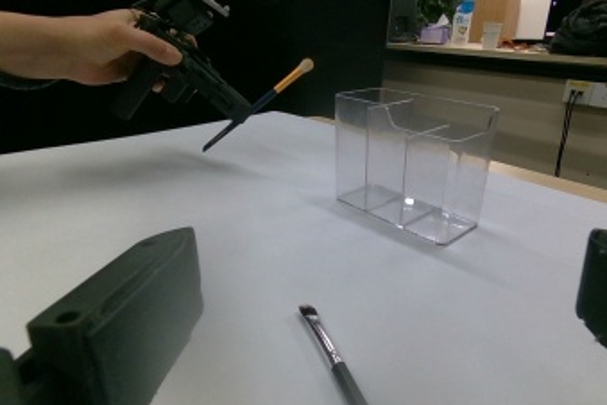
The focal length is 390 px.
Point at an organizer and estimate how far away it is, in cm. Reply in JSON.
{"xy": [416, 162], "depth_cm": 29.3}
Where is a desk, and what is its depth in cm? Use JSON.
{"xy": [512, 305], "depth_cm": 24.2}
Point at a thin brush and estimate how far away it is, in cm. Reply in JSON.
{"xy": [337, 364], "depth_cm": 19.1}
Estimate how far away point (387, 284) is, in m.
0.260
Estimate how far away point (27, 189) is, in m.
0.393
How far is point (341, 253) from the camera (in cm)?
29.5
